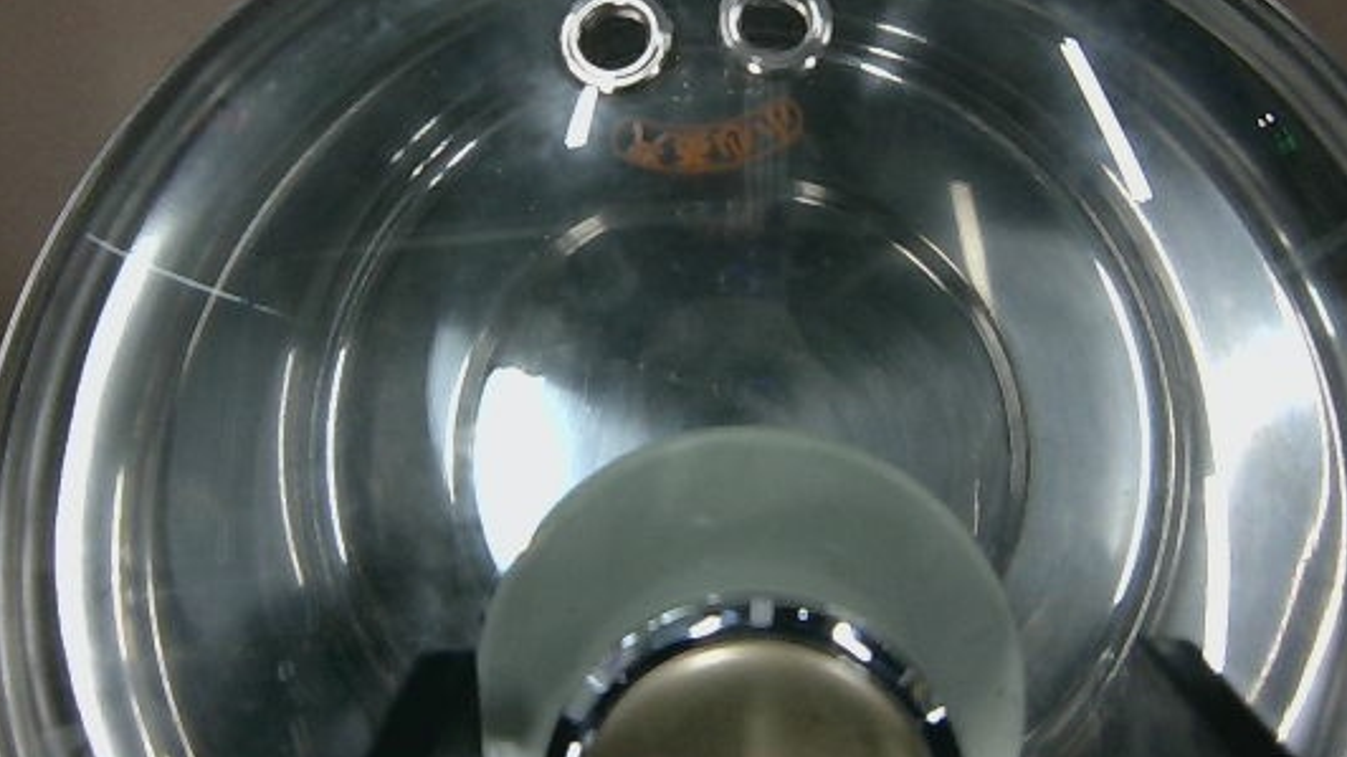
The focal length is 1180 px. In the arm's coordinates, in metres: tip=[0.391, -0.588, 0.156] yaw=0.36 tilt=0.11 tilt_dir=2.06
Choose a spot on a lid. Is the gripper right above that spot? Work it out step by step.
Lid: at (672, 155)
Going straight down, the gripper lands at: (795, 679)
Gap right in the picture ≈ -0.019 m
Gap up in the picture ≈ 0.079 m
Picture right, in the arm's axes = (cos(yaw), sin(yaw)) = (cos(0.36), sin(0.36)) = (0.936, 0.352)
Picture up, in the arm's axes = (-sin(yaw), cos(yaw)) = (-0.352, 0.936)
Move = gap right × picture right + gap up × picture up = -0.019 × (0.936, 0.352) + 0.079 × (-0.352, 0.936) = (-0.046, 0.067) m
Goal = tip + move = (0.391, -0.588) + (-0.046, 0.067) = (0.345, -0.521) m
Length of the move = √((-0.046)² + 0.067²) = 0.081 m
Lined up (within 0.02 m)? 0.081 ≥ 0.02, so no
